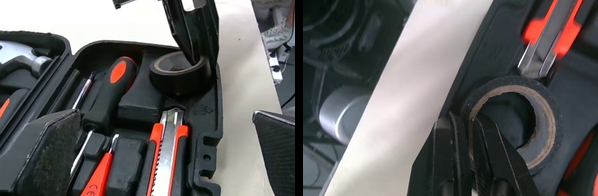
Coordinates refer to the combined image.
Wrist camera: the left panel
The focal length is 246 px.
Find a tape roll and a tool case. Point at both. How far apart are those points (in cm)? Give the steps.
Tape roll: at (174, 83), depth ≈ 21.3 cm
Tool case: at (214, 170), depth ≈ 16.4 cm
Difference in the image plane ≈ 7.1 cm
Depth difference = 21.3 - 16.4 = 4.9 cm
Total distance = √(difference in the image plane² + depth difference²) = √(7.1² + 4.9²) = 8.6 cm
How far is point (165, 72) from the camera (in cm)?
21.4
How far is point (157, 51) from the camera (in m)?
0.255
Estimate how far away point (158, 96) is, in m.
0.221
